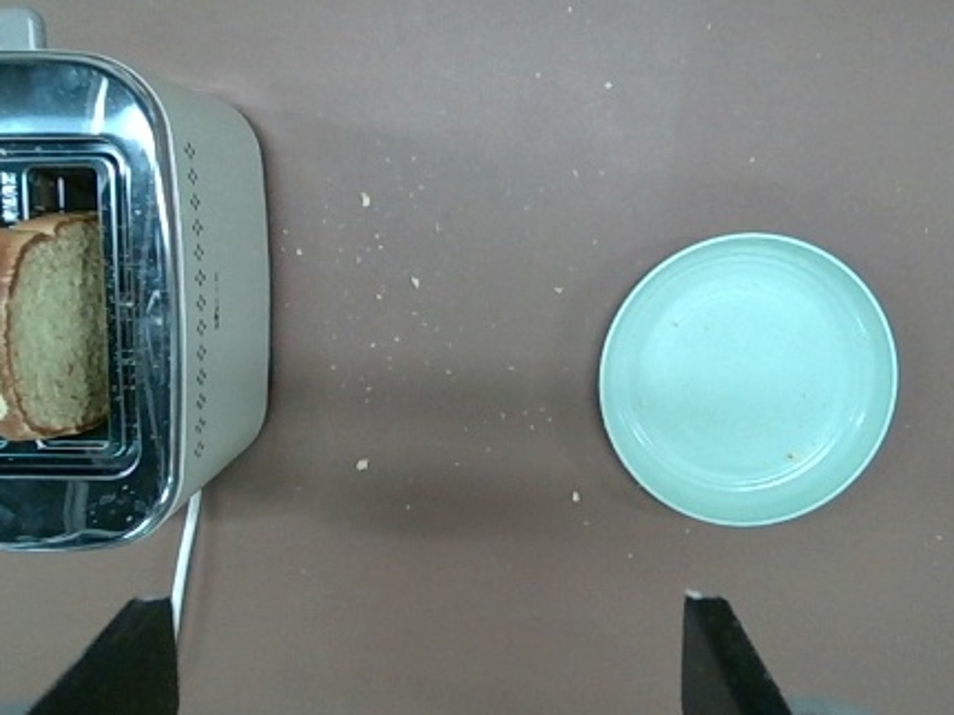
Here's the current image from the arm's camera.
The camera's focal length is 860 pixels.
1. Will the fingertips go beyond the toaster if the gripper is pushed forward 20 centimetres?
No.
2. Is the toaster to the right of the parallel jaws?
No.
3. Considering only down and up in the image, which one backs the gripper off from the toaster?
Down.
